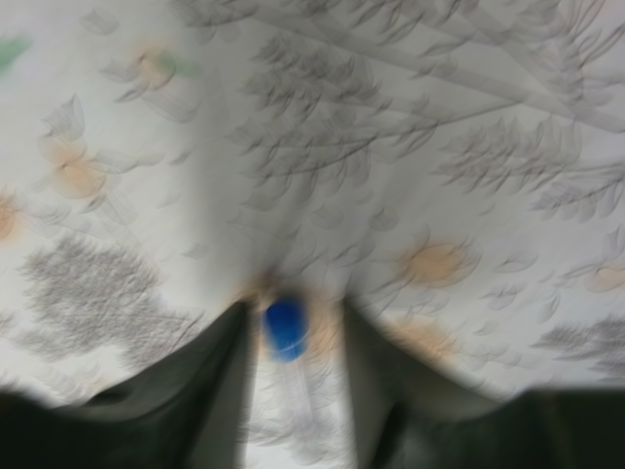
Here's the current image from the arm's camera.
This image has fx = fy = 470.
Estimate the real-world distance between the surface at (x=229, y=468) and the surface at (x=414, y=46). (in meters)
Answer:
0.098 m
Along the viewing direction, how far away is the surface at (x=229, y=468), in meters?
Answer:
0.098 m
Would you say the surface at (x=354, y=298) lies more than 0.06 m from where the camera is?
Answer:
Yes
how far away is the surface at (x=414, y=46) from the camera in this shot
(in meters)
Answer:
0.102 m
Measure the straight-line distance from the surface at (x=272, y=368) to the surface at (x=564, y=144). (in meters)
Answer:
0.119 m
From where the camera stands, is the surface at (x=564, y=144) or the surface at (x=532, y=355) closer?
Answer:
The surface at (x=564, y=144)
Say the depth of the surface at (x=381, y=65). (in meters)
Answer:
0.105 m
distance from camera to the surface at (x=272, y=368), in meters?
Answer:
0.173 m
